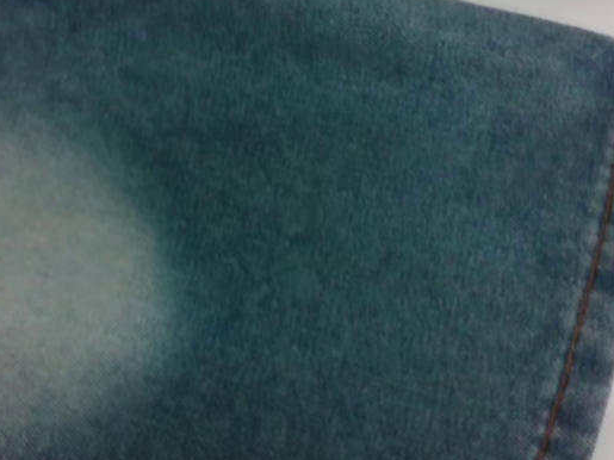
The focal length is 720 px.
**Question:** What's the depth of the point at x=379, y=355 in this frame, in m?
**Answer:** roughly 0.210 m

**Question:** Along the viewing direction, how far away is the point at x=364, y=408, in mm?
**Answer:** roughly 206 mm

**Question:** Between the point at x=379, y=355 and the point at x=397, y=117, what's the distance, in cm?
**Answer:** roughly 7.5 cm

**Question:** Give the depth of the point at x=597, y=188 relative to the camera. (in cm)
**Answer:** roughly 22.0 cm

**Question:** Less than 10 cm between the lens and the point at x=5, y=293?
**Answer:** no

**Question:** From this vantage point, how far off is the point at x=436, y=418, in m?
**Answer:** roughly 0.204 m

